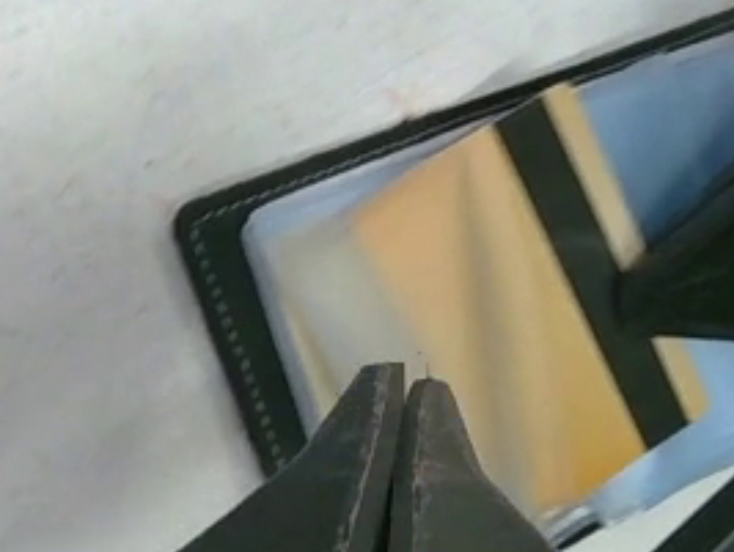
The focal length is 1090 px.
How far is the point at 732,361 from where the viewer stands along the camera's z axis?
0.248 meters

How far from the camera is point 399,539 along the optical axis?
0.089 m

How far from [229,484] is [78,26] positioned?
0.292 feet

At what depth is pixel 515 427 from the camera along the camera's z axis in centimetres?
22.9

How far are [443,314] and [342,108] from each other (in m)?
0.046

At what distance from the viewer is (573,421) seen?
23.3 cm

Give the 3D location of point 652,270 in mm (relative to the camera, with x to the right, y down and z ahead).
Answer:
(59, -1, 220)

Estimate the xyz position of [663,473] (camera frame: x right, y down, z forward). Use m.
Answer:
(0.069, 0.046, 0.247)

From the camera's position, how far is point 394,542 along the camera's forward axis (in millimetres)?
89

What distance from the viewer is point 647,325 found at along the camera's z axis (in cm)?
22.5

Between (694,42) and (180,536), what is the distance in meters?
0.160

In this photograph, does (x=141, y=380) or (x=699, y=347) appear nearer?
(x=141, y=380)

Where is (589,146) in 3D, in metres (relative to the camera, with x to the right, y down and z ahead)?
(0.048, -0.028, 0.229)

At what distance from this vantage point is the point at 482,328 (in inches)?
8.80

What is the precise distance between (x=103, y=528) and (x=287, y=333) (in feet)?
0.159

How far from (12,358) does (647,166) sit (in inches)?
5.40

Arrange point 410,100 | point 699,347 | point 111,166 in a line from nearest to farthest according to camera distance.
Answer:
point 111,166, point 410,100, point 699,347

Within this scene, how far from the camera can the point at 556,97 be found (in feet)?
0.729

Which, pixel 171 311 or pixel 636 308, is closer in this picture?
pixel 171 311

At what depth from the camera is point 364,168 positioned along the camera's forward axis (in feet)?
0.683

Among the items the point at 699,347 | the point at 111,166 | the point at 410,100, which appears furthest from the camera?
the point at 699,347

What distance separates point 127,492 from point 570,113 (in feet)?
0.381
